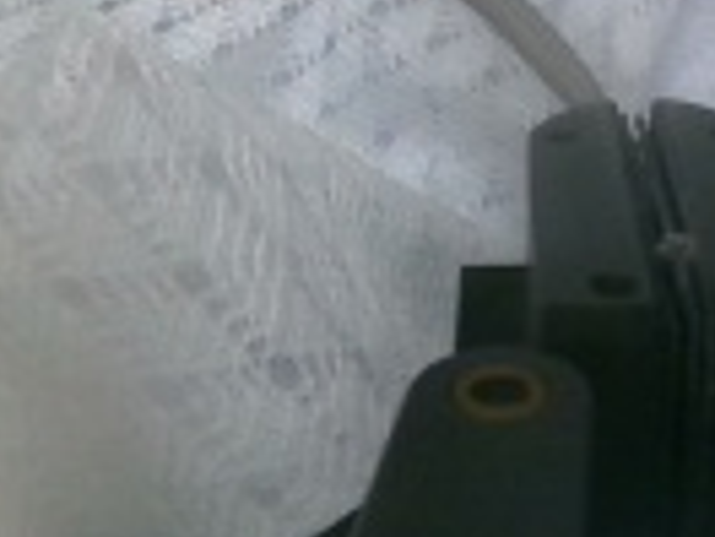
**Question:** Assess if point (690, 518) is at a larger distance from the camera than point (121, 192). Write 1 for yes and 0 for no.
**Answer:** 0

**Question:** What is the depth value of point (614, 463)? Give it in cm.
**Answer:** 8 centimeters

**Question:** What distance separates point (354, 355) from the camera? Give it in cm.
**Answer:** 10 centimeters

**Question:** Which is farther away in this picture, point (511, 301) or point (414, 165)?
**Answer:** point (414, 165)

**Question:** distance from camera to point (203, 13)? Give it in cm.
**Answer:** 12 centimeters

